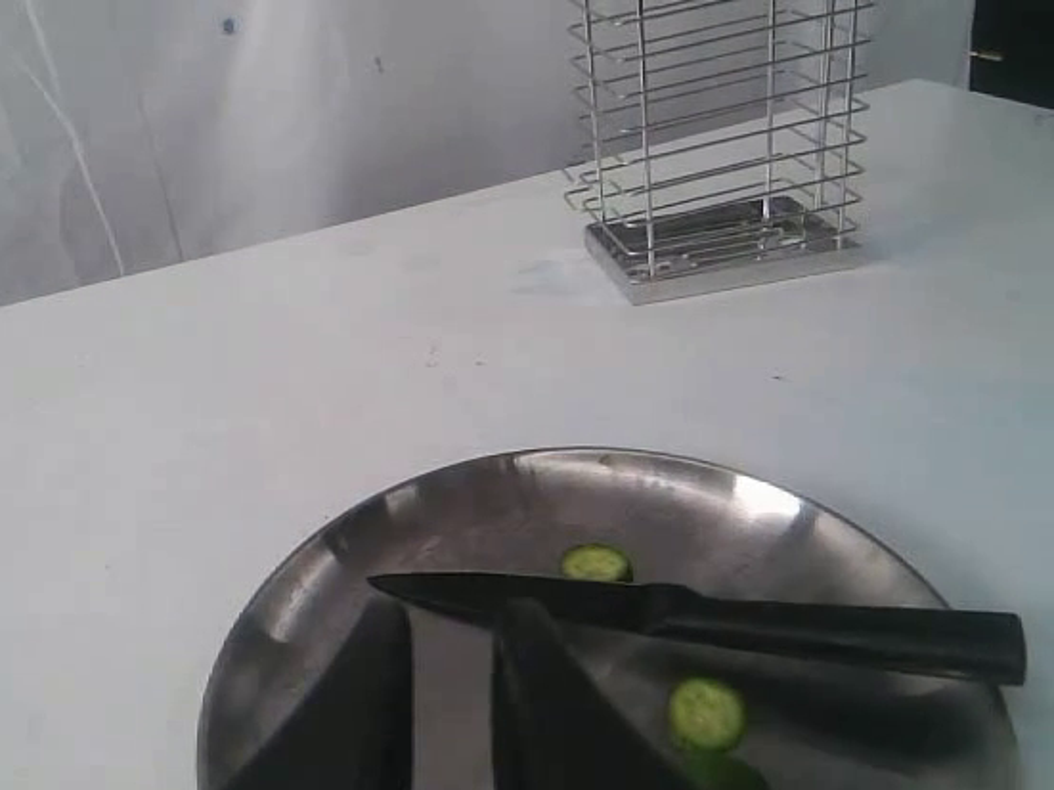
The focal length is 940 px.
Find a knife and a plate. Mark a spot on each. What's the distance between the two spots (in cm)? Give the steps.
Knife: at (748, 628), depth ≈ 31.0 cm
Plate: at (463, 471), depth ≈ 42.1 cm
Difference across the image ≈ 10.1 cm
Depth difference = 42.1 - 31.0 = 11.1 cm
Total distance = √(difference across the image² + depth difference²) = √(10.1² + 11.1²) = 15.0 cm
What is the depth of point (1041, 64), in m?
0.922
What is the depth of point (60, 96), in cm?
76.4
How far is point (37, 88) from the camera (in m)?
0.756
